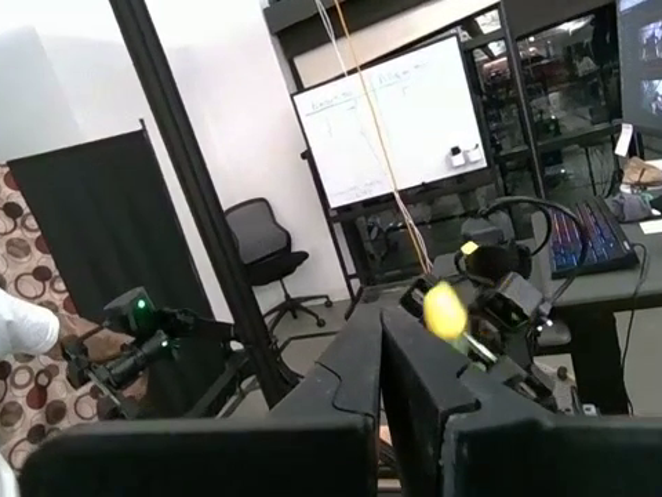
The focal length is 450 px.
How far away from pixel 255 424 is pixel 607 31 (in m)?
3.702

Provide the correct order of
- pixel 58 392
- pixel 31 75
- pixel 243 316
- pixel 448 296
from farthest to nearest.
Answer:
pixel 31 75 → pixel 58 392 → pixel 243 316 → pixel 448 296

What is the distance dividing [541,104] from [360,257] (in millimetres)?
1723

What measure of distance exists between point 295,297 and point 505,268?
3.301 m

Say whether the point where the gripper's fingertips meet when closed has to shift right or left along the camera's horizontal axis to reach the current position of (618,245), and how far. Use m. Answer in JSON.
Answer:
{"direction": "right", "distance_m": 0.574}

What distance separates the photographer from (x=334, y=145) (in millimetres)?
3139

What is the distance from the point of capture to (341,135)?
3.103 m

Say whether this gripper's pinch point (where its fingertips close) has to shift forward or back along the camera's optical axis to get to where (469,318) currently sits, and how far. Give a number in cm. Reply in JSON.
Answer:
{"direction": "forward", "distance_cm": 37.5}

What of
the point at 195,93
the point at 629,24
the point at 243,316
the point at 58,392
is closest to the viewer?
the point at 243,316

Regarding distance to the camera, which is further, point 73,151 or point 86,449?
point 73,151

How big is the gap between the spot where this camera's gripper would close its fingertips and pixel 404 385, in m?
0.031

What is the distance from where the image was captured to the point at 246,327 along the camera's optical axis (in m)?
0.667

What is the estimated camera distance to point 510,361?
1.487 feet

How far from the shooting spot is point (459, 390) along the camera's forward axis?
0.065 m

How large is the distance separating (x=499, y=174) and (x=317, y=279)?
1.625 metres

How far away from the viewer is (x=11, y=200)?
1.979 metres

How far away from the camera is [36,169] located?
2.074 m

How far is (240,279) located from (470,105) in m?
2.586

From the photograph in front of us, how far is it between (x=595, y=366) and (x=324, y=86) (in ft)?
8.572

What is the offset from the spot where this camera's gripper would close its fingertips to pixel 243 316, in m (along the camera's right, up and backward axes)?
(-0.142, -0.082, -0.554)

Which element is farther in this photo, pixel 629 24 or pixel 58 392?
pixel 58 392

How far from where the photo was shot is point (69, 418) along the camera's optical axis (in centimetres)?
201.9

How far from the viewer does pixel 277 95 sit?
3376 millimetres

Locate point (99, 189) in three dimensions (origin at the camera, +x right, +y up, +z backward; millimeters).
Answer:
(-1164, 296, -2278)

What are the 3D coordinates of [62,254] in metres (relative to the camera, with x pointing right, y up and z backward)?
(-1.256, -0.029, -2.118)

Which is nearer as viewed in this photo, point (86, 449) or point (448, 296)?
point (86, 449)

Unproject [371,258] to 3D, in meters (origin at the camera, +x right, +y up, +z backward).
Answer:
(0.329, -0.083, -3.586)
